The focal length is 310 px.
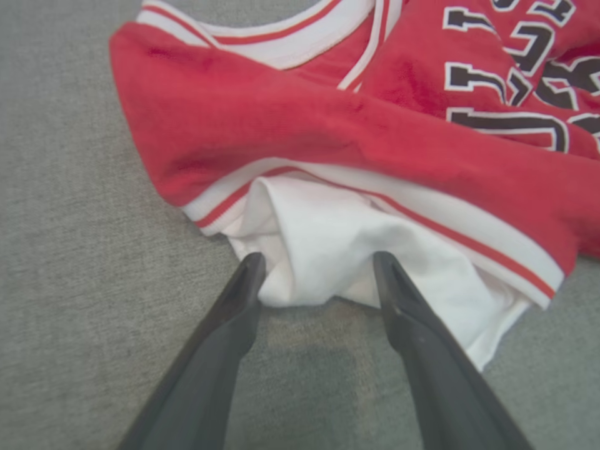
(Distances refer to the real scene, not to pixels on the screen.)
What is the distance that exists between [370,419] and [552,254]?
9.1 centimetres

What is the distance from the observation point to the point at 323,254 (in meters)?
0.092

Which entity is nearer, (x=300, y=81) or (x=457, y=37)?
(x=300, y=81)

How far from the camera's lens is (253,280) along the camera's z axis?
3.52 inches

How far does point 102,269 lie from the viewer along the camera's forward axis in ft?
0.373

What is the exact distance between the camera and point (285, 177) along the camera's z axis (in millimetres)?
104

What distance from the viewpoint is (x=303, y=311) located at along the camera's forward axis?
0.372 ft

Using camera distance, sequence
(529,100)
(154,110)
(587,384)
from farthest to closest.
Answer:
(529,100), (587,384), (154,110)

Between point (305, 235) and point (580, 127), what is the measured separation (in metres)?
0.146

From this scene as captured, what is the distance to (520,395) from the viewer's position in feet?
0.364

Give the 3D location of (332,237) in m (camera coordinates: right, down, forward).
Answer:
(0.010, 0.004, 0.093)

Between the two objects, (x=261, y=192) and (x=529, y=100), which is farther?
(x=529, y=100)

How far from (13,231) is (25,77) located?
0.266 feet

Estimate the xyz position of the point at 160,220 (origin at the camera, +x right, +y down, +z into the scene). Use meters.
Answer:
(-0.053, -0.002, 0.122)

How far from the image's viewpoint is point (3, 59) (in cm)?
15.4

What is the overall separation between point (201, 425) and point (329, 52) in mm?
158

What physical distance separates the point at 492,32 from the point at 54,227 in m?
0.200

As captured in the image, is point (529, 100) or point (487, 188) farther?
point (529, 100)

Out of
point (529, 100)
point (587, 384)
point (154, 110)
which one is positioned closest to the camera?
point (154, 110)

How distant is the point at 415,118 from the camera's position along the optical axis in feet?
0.319

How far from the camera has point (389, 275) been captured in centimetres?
8.9

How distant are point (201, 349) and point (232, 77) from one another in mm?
77

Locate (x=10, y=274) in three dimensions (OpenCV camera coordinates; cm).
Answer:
(-10.1, 1.7, 11.1)
